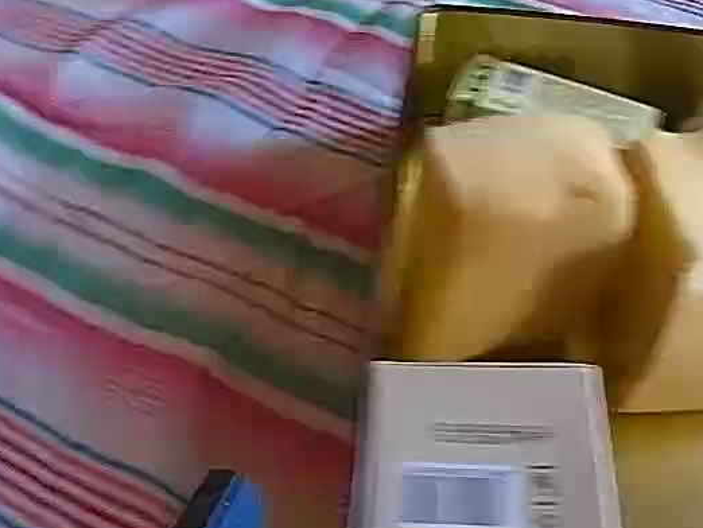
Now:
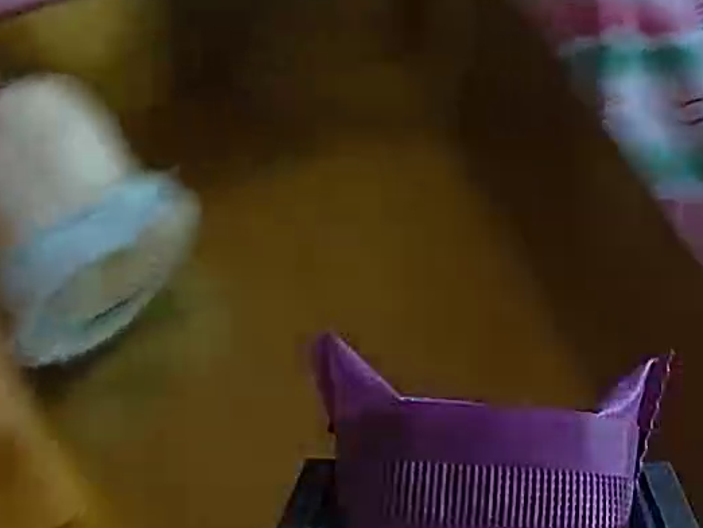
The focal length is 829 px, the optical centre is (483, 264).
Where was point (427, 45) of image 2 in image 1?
out of view
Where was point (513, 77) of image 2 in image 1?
out of view
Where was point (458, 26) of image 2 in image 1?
out of view
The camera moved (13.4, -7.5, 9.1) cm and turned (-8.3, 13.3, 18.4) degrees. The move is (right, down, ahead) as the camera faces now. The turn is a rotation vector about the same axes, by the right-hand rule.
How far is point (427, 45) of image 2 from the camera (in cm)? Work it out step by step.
Match in image 1: out of view, so can't triangulate
Estimated depth ≈ 26.8 cm
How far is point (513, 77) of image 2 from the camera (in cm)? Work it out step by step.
Match in image 1: out of view, so can't triangulate
Estimated depth ≈ 23.5 cm
